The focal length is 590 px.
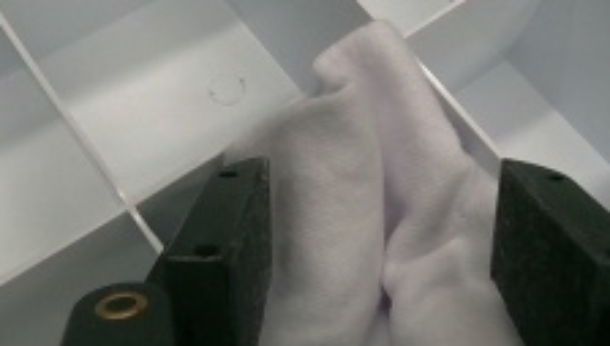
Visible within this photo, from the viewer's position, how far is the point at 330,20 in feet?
0.688

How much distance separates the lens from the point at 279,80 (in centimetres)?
25.8

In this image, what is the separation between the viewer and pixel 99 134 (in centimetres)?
24.1

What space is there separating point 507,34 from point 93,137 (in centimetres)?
17.8

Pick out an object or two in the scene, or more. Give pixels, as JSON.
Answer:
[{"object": "crumpled white cloth", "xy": [377, 243]}]

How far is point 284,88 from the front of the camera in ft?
0.842

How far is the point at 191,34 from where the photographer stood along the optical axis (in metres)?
0.264

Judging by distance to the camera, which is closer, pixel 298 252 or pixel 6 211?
pixel 298 252

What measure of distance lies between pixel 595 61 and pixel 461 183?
0.131 metres

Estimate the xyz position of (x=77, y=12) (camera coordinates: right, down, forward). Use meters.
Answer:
(-0.094, -0.067, 0.249)

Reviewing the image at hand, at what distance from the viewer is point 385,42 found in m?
0.158

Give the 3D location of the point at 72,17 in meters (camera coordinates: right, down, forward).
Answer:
(-0.096, -0.064, 0.248)

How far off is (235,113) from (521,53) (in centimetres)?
13.4

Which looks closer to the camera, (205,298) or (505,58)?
(205,298)

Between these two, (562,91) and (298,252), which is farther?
(562,91)

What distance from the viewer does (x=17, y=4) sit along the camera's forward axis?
0.752 ft

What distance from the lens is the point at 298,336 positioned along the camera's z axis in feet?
0.469

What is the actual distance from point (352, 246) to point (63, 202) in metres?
0.134
